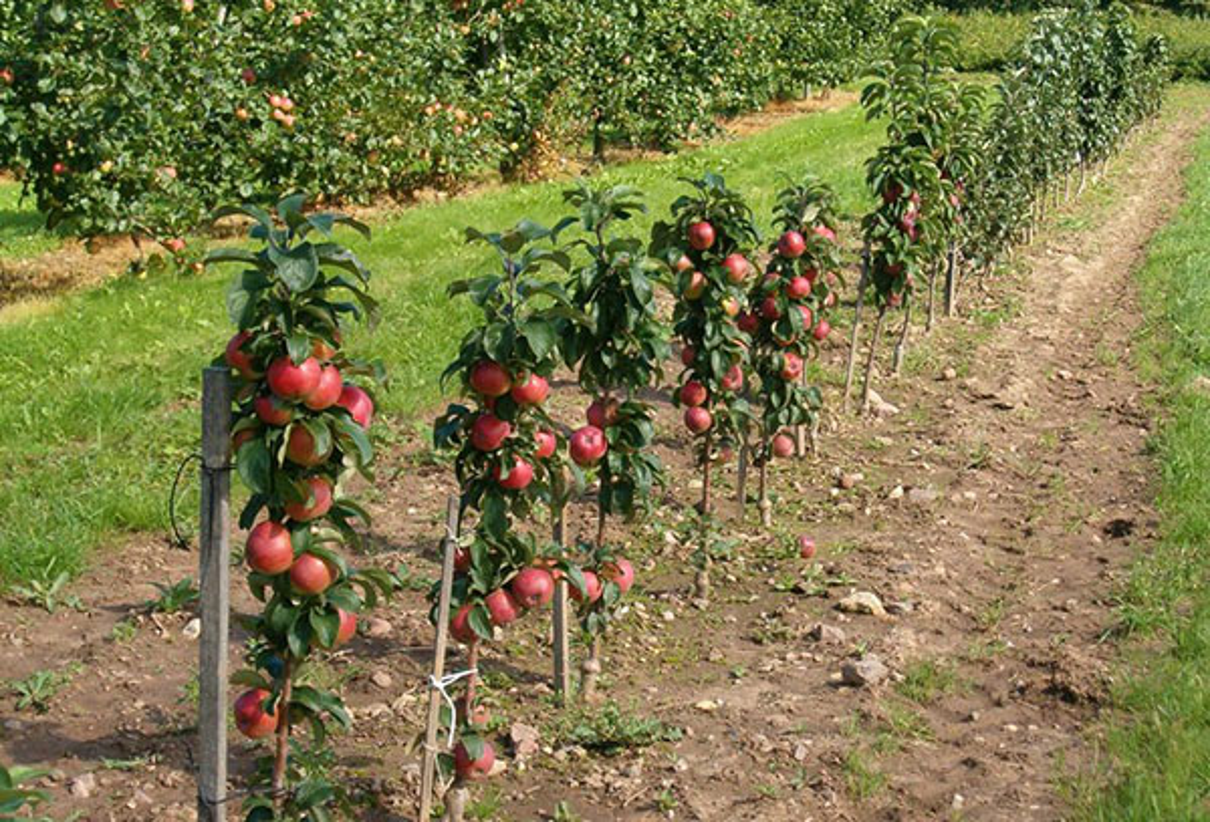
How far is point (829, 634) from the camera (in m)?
5.19
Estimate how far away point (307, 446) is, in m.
2.98
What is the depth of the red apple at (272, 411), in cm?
295.9
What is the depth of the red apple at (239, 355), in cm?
298.2
